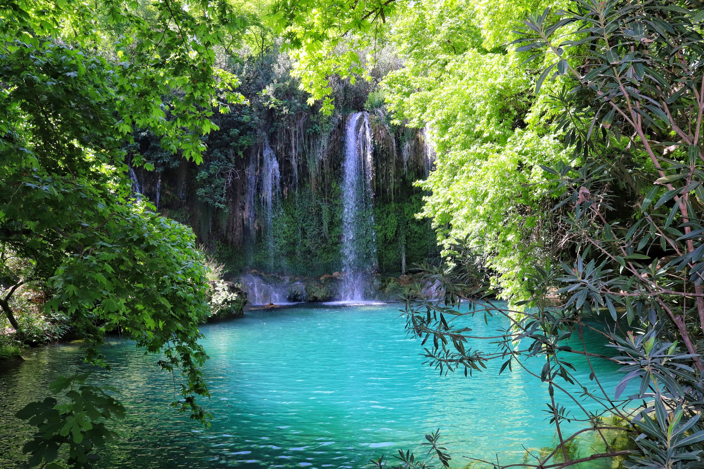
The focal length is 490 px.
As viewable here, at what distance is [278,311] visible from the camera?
18.9 meters

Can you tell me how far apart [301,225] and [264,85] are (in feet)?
22.0

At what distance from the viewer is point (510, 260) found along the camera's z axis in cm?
934

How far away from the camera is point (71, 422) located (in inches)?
97.0

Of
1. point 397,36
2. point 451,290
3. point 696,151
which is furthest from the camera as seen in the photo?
point 397,36

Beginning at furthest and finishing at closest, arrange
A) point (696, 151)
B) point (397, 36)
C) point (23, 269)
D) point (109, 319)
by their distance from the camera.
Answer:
point (397, 36) → point (23, 269) → point (109, 319) → point (696, 151)

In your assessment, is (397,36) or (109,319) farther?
(397,36)

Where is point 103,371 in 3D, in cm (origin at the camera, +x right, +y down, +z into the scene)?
(-475, 262, 944)

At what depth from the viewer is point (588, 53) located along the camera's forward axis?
7.43 feet

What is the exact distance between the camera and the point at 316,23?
520 centimetres

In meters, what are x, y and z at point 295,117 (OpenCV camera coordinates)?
(-2.60, -5.38, 22.75)

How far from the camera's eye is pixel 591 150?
2.54 meters

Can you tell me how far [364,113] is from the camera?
22266 millimetres

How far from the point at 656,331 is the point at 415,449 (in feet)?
13.7

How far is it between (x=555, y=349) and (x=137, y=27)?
4.05 m

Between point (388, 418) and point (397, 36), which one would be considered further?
point (397, 36)

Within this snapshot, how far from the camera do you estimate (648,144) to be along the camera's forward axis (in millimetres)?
2012

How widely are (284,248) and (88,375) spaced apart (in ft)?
68.7

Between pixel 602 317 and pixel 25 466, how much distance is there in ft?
43.0

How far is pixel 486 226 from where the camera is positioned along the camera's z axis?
962 centimetres

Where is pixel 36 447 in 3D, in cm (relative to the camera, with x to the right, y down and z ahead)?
(-159, 107, 249)

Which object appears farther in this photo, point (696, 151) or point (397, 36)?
point (397, 36)

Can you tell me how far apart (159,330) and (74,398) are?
127 cm
